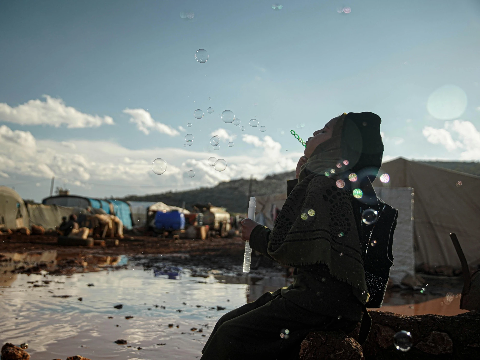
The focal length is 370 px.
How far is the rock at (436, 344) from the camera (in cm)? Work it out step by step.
Edge pixels: (415, 345), (452, 345)
True size ≈ 20.7 cm
Apparent size = 452 - 415 = 37 px
Distance = focal length * true size / apparent size = 370 * 20.7 / 37 = 207.0 cm
